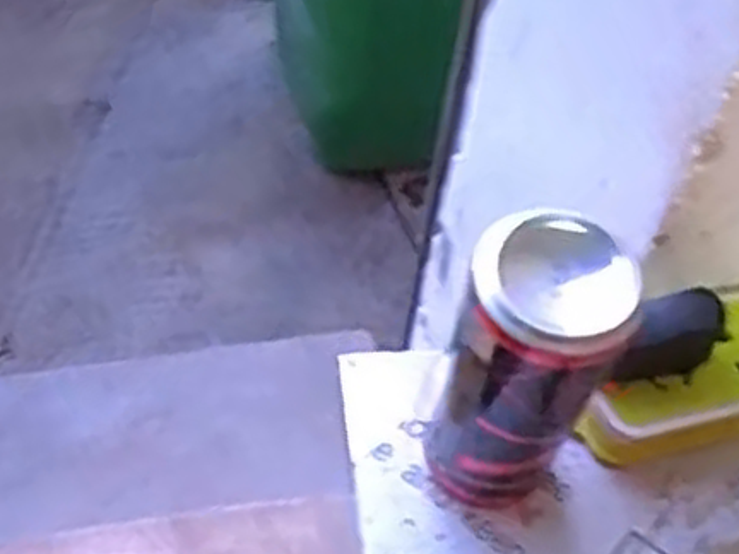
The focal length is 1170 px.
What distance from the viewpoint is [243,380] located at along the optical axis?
151.6 cm

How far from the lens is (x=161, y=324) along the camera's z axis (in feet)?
5.855

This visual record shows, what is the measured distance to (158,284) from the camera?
1.817m

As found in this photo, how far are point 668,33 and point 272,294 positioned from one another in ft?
4.669

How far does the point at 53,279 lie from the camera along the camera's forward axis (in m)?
1.836

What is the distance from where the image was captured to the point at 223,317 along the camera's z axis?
1838 mm

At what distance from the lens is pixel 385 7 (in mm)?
1709

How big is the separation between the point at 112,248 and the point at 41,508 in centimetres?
55.4

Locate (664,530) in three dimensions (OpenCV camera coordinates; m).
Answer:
(0.118, 0.103, 0.472)

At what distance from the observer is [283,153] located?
1.926 metres

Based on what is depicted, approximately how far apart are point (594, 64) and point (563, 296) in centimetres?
20.7

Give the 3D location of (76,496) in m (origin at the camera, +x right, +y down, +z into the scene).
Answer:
(-0.361, 0.270, 1.421)

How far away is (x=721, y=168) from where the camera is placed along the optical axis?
0.442 meters

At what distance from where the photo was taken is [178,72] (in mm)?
2101

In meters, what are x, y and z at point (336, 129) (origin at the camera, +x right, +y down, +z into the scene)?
(-0.055, -0.235, 1.894)
